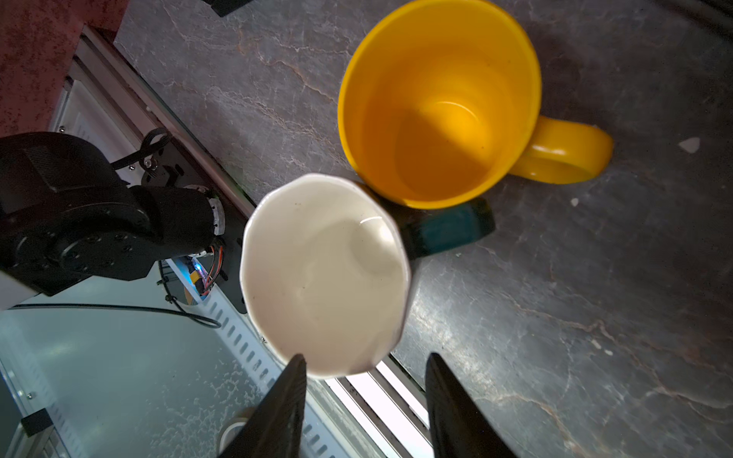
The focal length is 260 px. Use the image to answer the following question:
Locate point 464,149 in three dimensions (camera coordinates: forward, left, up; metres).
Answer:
(0.187, -0.071, 0.054)

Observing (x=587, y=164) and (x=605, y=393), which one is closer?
(x=587, y=164)

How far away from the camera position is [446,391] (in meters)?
0.076

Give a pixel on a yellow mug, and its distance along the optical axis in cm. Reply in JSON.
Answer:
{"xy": [437, 116], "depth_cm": 18.8}

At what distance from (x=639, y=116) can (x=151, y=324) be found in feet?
1.634

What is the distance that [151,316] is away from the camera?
0.320 m

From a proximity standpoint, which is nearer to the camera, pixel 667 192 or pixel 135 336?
pixel 667 192

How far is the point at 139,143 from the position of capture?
30.8 cm

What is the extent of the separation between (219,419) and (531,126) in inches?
14.89

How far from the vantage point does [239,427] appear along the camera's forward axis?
0.263m

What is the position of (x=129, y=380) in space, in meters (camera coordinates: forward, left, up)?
(0.341, 0.315, -0.188)

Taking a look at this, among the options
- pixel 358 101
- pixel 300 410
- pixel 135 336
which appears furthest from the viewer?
pixel 135 336

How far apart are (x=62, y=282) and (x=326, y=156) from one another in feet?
0.631

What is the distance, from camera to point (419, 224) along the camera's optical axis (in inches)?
4.33

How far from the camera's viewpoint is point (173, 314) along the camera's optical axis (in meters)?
0.306

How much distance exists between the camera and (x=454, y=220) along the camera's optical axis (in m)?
0.105

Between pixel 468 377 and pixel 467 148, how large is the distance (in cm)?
16.3

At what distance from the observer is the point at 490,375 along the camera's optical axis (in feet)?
0.655
